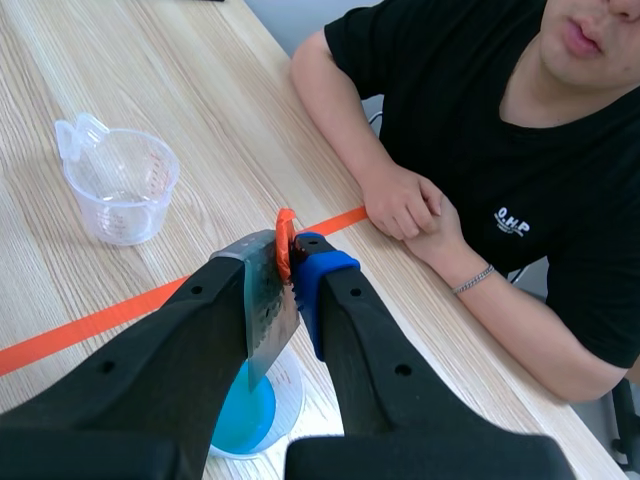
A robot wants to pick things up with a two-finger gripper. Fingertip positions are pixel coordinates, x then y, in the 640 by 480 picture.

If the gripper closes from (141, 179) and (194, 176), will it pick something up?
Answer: Yes

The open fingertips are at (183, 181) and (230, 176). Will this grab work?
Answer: No

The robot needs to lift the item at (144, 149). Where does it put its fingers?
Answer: [[40, 187], [99, 189]]

